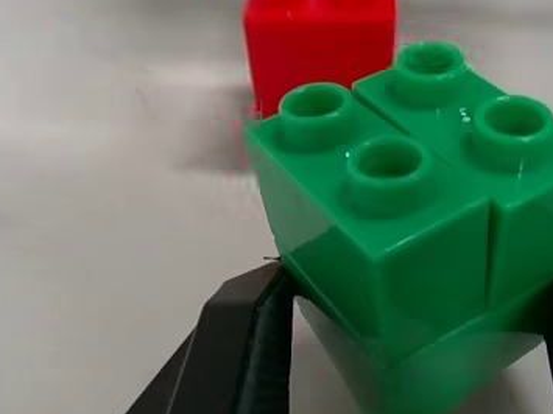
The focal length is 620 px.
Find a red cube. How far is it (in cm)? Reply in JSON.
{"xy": [320, 2], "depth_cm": 13.2}
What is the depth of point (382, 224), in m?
0.072
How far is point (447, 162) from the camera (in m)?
0.079
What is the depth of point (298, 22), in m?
0.128
